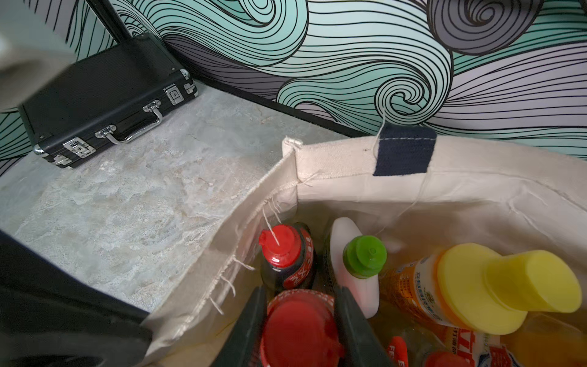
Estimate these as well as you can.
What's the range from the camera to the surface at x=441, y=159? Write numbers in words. Fifteen centimetres.
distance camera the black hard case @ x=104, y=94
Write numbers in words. Forty-two centimetres.
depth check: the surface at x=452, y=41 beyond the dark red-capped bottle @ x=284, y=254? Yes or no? Yes.
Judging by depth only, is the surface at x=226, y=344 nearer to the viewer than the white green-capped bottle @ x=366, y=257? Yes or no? Yes.
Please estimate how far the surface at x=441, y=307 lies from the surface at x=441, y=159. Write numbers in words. Ten centimetres.
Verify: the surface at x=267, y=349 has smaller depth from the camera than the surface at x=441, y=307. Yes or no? Yes.
